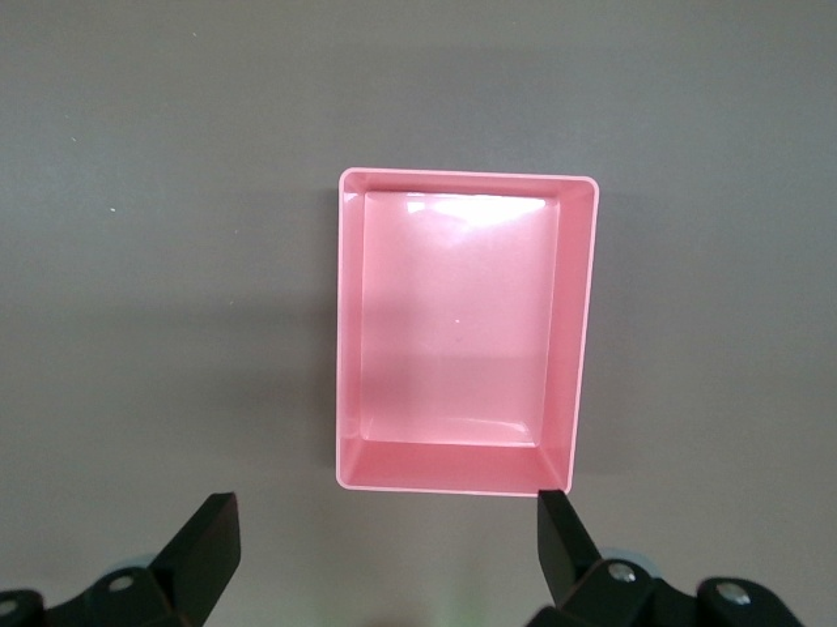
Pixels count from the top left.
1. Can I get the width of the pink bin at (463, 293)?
About 24.3 centimetres, judging by the image.
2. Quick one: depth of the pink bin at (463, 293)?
58.3 centimetres, roughly.
